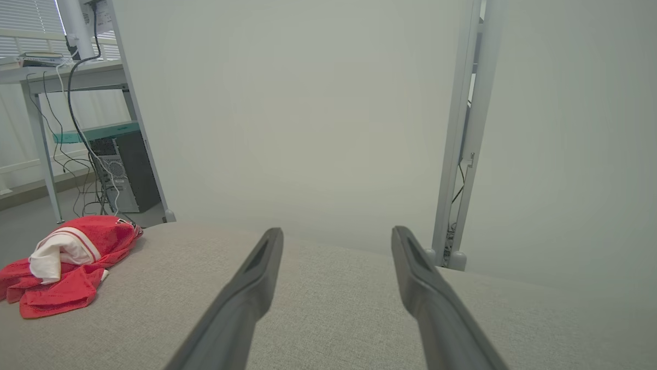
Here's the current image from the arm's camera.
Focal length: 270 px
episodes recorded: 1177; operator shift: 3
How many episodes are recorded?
1177 episodes

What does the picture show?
A gripper's two gray fingers reach over a light speckled surface with a crumpled red and white cloth on the left and pale panels behind.

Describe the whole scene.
Two gray gripper fingers extend over a beige speckled surface, with a crumpled red and white cloth lying at the left. Large pale panels stand behind it, with a narrow gap between them showing some cables. In the left background, a desk with hanging cables stands near a dark computer tower and window blinds.

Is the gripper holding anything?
No, nothing is between its fingers.

Which of the point at pixel (66, 266) and the point at (72, 211) is at the front, depth-wise? Return JSON.
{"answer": "point at pixel (66, 266)"}

